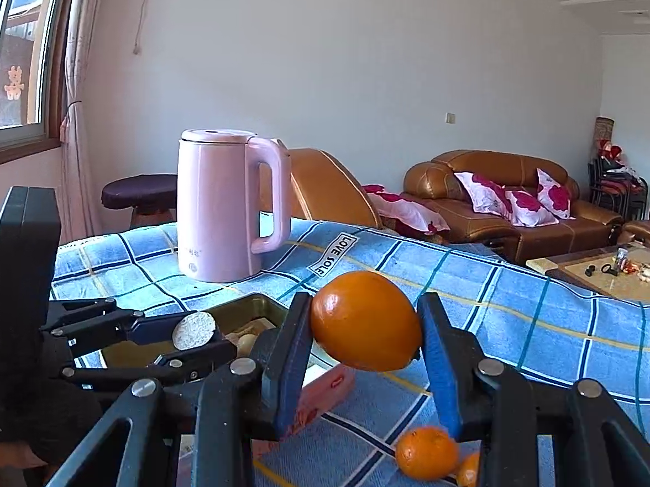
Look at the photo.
If you stretched a string from the big orange seen at column 363, row 320 straight to the pink kettle seen at column 219, row 243, how long would it be? Roughly is fine. Don't use digits.

Four hundred ten millimetres

will need to grip the big orange seen at column 363, row 320, how wide is it
Roughly is fine. Don't use digits.

Thirty-eight millimetres

Can you tell me which is farther away, the big orange seen at column 363, row 320 or the pink kettle?

The pink kettle

